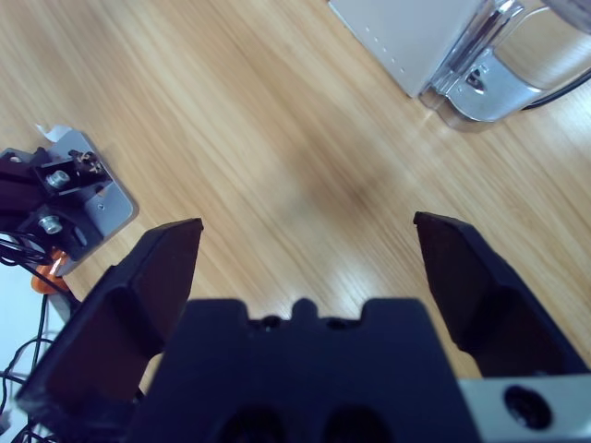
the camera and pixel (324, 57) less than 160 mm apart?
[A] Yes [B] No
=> B
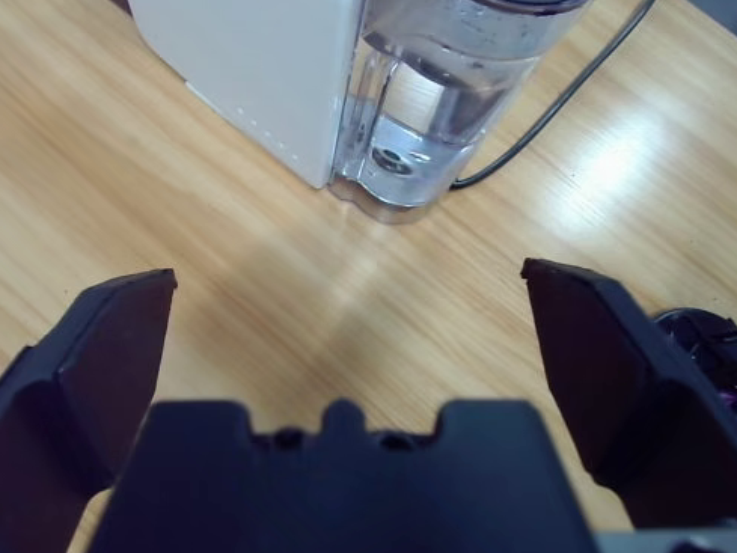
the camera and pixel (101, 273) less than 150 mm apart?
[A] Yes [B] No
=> B
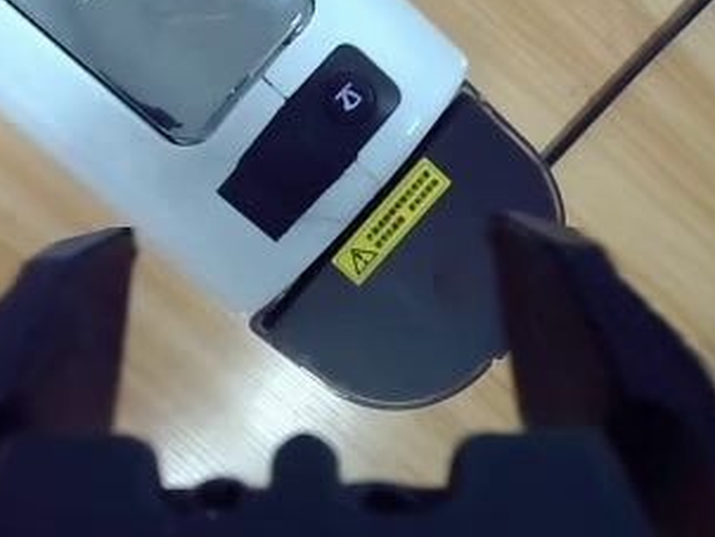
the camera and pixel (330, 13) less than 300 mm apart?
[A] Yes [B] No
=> A
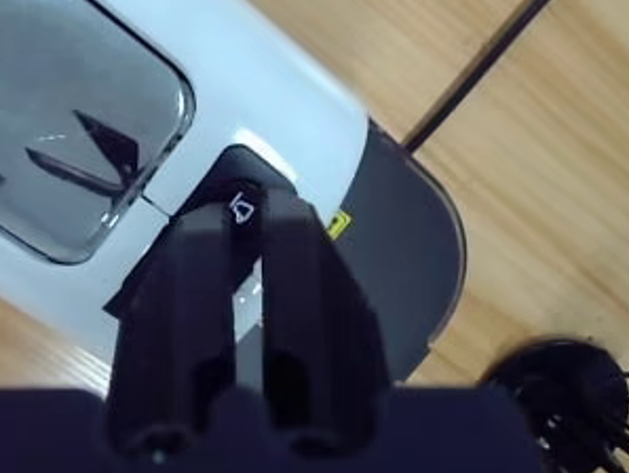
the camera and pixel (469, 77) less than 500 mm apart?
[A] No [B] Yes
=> B
